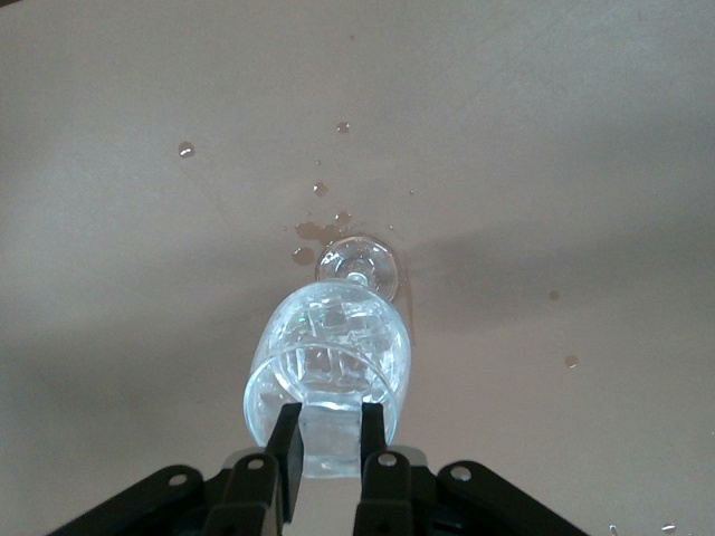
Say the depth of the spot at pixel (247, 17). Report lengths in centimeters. 31.5 centimetres
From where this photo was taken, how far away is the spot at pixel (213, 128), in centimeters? 33.8 centimetres
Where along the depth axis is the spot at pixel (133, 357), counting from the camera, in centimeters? 40.0 centimetres
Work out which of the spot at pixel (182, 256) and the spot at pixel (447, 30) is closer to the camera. the spot at pixel (447, 30)
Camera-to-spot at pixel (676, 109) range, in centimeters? 30.7 centimetres
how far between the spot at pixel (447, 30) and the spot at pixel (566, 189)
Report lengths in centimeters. 14.7 centimetres
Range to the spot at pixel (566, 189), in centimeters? 32.8 centimetres
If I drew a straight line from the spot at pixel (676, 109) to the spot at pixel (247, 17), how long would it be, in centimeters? 31.8 centimetres
